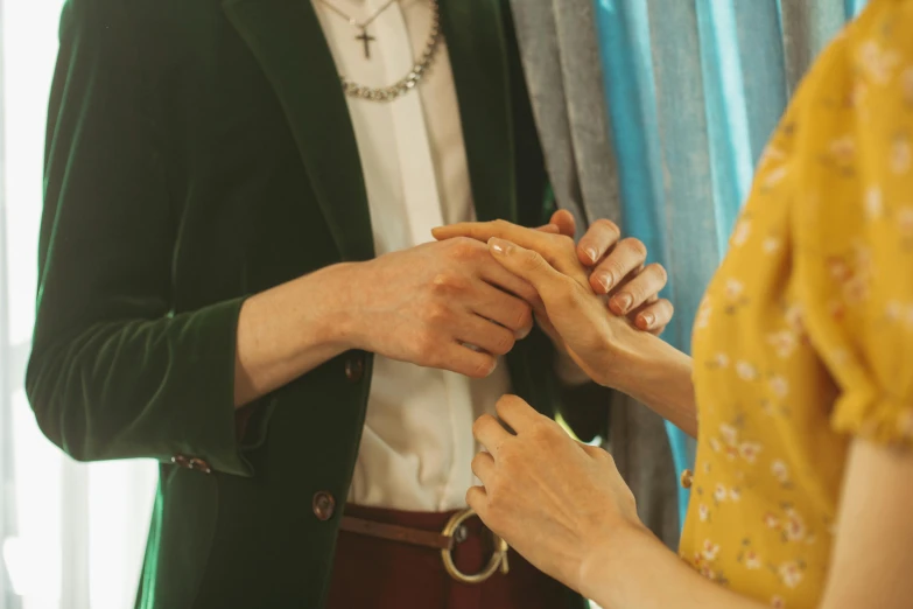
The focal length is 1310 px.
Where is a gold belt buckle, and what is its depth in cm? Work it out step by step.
Location: (492, 561)
Endpoints: (447, 523), (505, 574)
Apparent size = √((505 - 447)² + (574 - 523)²) = 77 px
Physical size ≈ 5.4 cm
Distance from the camera = focal length · physical size / apparent size = 1310 · 5.4 / 77 = 91.9 cm
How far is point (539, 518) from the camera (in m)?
0.749
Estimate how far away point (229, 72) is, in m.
0.902
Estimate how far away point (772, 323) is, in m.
0.621
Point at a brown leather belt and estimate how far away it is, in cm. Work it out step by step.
Location: (433, 543)
Endpoints: (342, 519), (506, 561)
Apparent size = √((506 - 342)² + (561 - 519)²) = 169 px
Physical size ≈ 11.6 cm
Distance from the camera = focal length · physical size / apparent size = 1310 · 11.6 / 169 = 89.9 cm
